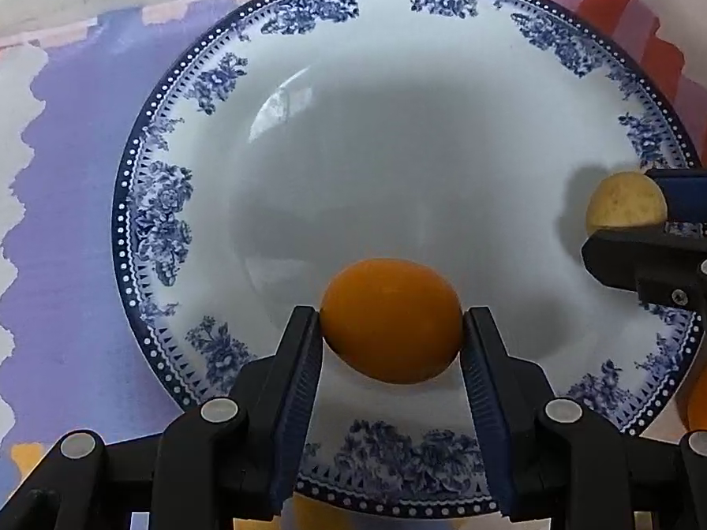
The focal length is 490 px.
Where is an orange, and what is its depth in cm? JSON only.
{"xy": [389, 315], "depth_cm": 10.4}
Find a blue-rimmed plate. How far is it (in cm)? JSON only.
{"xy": [442, 119], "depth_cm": 17.9}
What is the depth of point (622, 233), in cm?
12.6
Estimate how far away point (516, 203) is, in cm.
16.3
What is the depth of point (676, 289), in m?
0.10
